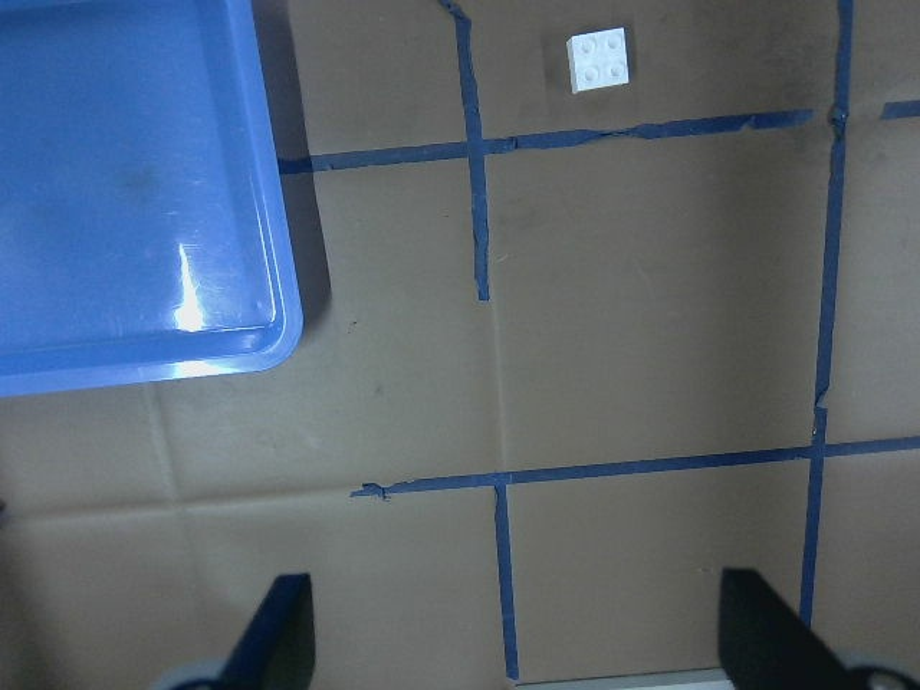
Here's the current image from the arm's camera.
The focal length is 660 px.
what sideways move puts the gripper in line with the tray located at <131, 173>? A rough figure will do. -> Left by 23 centimeters
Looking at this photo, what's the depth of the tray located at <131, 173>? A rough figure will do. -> 44 centimeters
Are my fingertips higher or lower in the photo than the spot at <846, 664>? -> Higher
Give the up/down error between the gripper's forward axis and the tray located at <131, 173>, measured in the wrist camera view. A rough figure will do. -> Up by 15 centimeters
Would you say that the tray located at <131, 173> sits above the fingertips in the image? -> Yes
